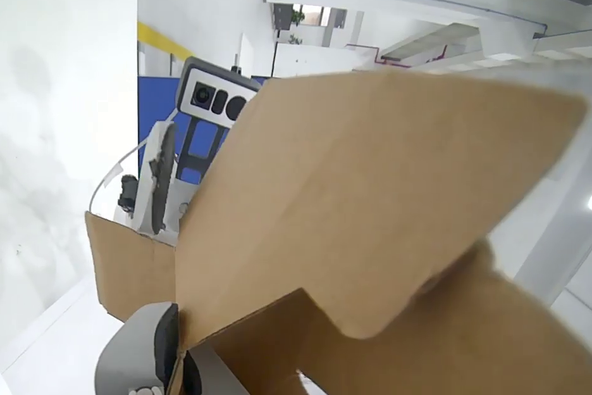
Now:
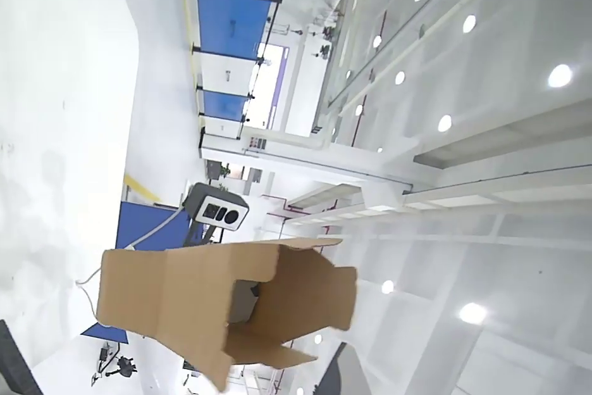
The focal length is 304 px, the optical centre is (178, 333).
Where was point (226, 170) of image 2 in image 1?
[298, 15]
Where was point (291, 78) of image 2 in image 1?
out of view
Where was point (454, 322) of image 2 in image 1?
[579, 215]
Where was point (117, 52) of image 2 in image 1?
out of view
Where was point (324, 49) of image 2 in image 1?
out of view
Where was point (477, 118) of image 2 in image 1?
out of view
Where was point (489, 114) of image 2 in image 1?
out of view
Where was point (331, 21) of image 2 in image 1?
out of view
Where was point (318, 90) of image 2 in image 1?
out of view
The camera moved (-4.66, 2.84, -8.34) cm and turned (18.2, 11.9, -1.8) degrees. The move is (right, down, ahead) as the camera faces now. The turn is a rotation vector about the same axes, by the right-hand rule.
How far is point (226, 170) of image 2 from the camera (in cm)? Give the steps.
Same point in image 1: (298, 15)
Lens distortion: too large to triangulate
Estimated depth: about 749.5 cm
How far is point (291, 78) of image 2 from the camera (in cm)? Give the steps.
Same point in image 1: out of view, so can't triangulate
Estimated depth: about 598.3 cm
